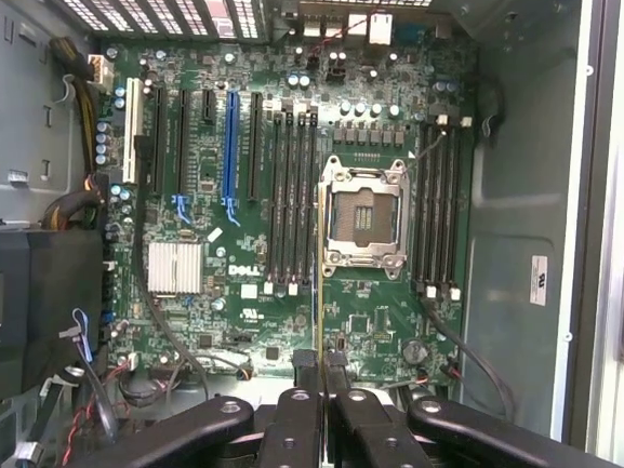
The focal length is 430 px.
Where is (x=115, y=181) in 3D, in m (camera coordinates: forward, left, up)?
(0.354, 0.167, 0.045)

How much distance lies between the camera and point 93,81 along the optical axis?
0.329m

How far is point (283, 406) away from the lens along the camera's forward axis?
102mm

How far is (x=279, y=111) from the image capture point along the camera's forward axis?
0.351 meters

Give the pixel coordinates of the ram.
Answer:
[318,313]

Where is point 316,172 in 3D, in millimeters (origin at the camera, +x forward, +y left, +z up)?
(363, -3, 52)

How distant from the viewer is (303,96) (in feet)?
1.186

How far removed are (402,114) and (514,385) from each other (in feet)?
0.741

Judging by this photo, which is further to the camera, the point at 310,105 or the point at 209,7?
the point at 310,105

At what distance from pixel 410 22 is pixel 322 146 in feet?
0.399

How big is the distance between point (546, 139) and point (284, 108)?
19.4 cm

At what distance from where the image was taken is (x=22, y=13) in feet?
0.864

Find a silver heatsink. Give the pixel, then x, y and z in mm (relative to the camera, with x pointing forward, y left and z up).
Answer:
(173, 268), at (356, 117, -29)

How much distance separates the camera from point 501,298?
31.1cm

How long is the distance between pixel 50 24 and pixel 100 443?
0.301m

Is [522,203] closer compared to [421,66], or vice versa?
[522,203]

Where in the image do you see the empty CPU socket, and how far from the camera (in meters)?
[363,216], 0.365 meters

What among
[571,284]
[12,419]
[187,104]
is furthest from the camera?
[187,104]

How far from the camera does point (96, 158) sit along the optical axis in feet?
1.141

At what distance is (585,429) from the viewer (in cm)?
22.5
